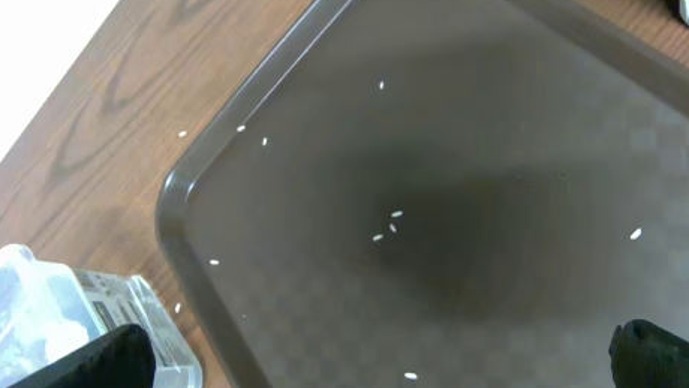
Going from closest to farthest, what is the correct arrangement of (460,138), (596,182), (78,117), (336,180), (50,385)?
1. (50,385)
2. (596,182)
3. (460,138)
4. (336,180)
5. (78,117)

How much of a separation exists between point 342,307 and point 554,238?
0.429 ft

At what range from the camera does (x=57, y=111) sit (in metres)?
0.520

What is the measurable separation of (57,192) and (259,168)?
0.247 meters

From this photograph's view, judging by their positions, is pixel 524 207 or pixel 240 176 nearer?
pixel 524 207

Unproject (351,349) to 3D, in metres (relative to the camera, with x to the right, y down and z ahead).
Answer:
(0.005, 0.091, 0.289)

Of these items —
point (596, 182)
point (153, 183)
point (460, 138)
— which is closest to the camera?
point (596, 182)

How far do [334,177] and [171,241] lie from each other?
0.472ft

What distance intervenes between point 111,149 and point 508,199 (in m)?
0.363

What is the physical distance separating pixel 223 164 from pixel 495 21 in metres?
0.220

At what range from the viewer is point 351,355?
0.946ft

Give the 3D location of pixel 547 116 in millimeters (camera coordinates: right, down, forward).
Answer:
(112, -43, 259)

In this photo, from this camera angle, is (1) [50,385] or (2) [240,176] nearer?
(1) [50,385]

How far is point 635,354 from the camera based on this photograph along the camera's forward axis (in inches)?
3.30

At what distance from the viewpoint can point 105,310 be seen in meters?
0.323

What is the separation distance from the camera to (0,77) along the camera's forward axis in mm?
503

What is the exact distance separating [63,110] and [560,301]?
503 mm

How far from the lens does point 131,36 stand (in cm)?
48.7

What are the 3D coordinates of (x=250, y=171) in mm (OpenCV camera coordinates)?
(-68, -17, 362)

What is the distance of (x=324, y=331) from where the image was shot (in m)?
0.301

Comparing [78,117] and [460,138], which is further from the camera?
[78,117]

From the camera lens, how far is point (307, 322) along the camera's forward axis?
30.9 centimetres

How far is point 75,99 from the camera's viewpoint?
50.9 centimetres
